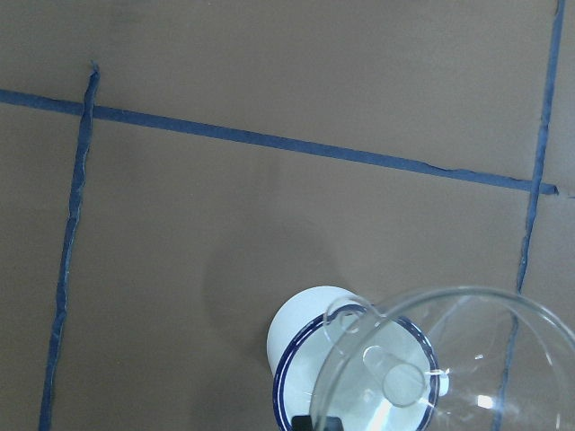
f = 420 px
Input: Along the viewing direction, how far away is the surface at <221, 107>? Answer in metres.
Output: 0.345 m or so.
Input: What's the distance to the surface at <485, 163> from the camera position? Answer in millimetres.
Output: That's 386 mm.
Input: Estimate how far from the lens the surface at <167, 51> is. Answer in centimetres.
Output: Around 33.7 cm.
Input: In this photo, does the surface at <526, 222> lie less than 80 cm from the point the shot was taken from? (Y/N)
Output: Y
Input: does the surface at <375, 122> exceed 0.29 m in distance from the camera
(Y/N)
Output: Y
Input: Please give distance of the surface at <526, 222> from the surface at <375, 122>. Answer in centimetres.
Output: I'd say 17.5 cm.
